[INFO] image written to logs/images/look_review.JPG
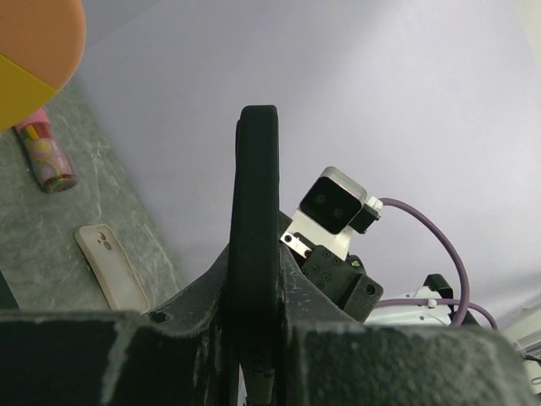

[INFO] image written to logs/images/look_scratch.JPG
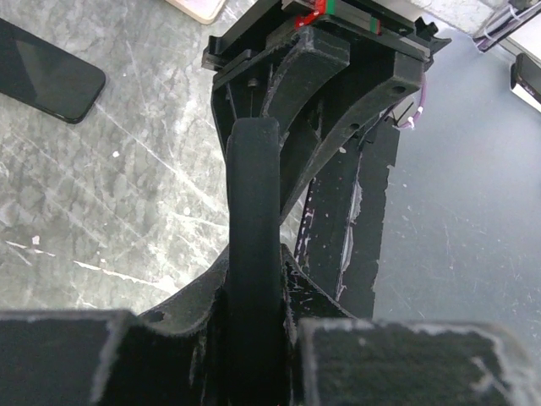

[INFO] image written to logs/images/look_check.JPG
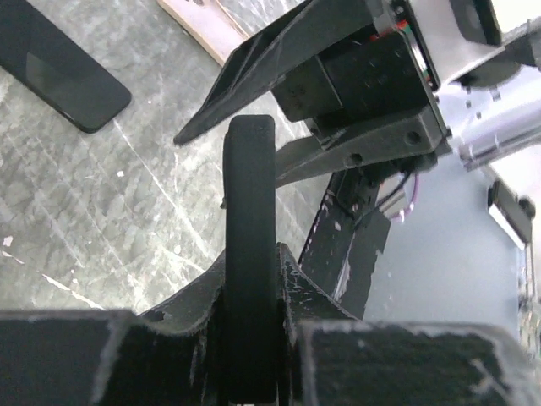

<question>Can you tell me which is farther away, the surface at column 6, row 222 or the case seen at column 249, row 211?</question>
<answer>the surface at column 6, row 222</answer>
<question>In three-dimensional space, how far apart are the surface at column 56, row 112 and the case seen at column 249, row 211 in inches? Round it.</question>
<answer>14 in</answer>
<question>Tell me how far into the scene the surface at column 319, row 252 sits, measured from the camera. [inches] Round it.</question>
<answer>19 in</answer>
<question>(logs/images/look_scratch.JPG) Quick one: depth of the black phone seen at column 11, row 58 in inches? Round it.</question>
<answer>14 in</answer>
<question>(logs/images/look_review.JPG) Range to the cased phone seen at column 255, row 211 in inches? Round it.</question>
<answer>4 in</answer>
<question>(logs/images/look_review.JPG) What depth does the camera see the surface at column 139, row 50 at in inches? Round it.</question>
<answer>31 in</answer>
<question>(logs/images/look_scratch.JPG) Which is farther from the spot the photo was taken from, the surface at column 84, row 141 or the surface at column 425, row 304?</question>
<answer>the surface at column 425, row 304</answer>
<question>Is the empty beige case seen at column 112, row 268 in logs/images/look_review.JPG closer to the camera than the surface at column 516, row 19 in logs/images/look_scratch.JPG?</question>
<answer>yep</answer>
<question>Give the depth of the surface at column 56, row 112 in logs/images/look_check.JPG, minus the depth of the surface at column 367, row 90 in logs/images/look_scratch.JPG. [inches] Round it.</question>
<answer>7 in</answer>
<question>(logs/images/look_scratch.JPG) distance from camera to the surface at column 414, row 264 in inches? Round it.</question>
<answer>20 in</answer>
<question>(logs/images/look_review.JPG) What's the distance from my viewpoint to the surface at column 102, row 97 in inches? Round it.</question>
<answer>32 in</answer>
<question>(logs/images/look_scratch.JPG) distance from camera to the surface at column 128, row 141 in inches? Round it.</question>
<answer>16 in</answer>
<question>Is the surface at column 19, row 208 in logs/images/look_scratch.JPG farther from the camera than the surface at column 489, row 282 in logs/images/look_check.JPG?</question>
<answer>nope</answer>
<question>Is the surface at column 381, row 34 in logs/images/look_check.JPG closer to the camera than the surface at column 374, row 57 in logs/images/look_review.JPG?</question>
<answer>yep</answer>
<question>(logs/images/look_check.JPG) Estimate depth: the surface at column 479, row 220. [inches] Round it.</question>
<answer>30 in</answer>
